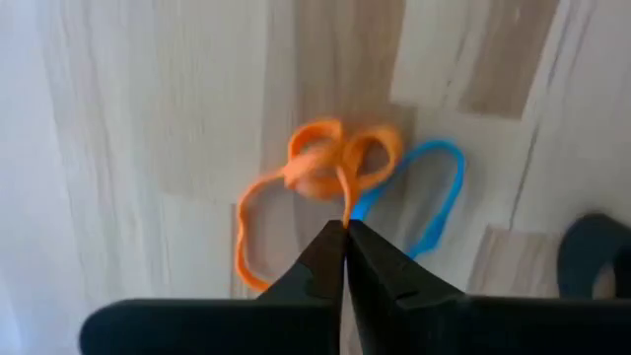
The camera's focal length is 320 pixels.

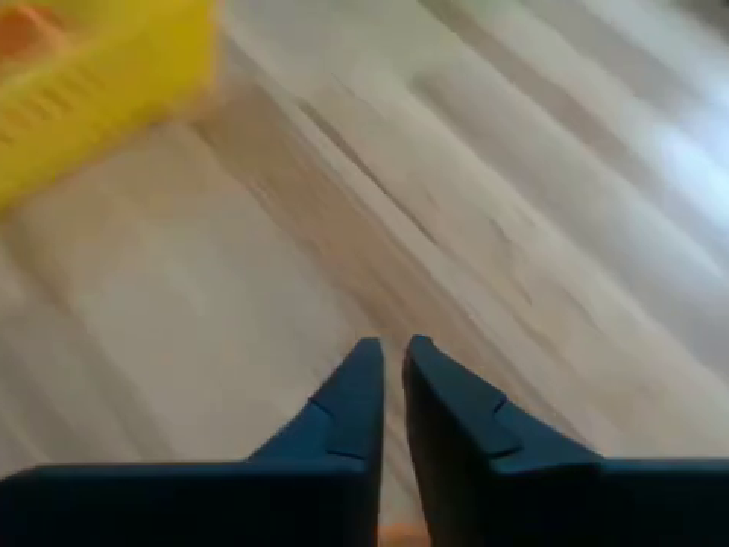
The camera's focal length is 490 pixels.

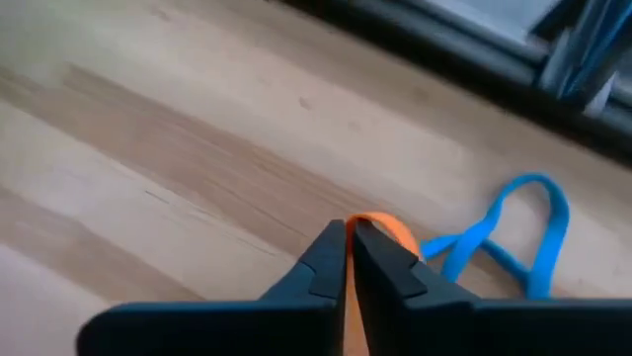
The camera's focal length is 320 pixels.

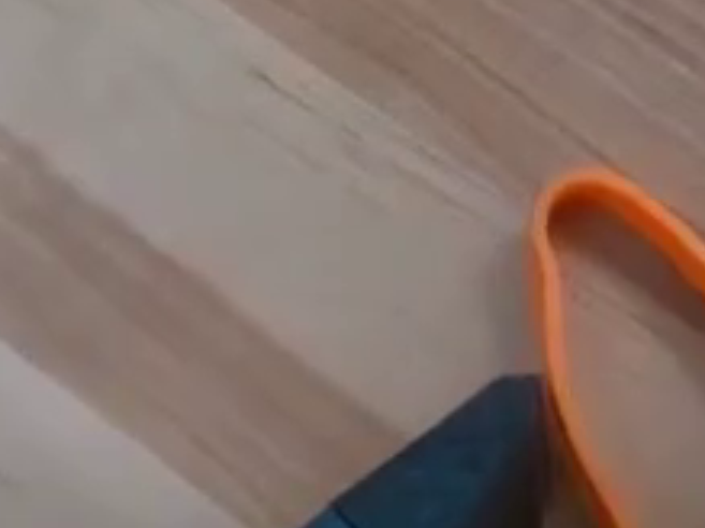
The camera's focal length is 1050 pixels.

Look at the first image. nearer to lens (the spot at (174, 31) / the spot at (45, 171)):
spot at (174, 31)
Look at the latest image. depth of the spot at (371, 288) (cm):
11.2
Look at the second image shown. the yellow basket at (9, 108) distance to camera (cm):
14.9
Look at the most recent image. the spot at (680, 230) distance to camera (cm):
10.5
